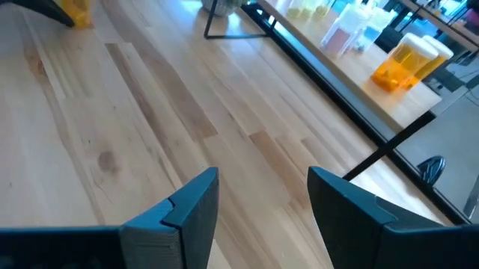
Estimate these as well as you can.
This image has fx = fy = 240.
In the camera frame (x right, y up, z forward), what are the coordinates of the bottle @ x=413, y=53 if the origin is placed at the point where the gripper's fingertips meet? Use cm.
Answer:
(20.7, 12.3, 19.8)
